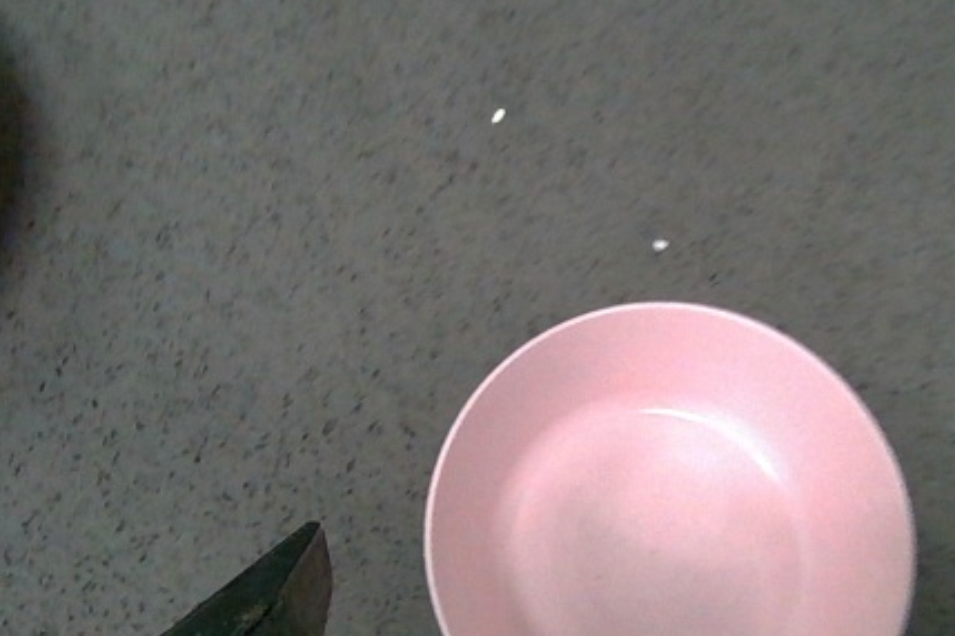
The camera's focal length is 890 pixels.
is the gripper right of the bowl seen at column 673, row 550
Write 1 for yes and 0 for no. 0
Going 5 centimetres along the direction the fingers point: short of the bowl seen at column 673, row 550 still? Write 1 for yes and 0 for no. 1
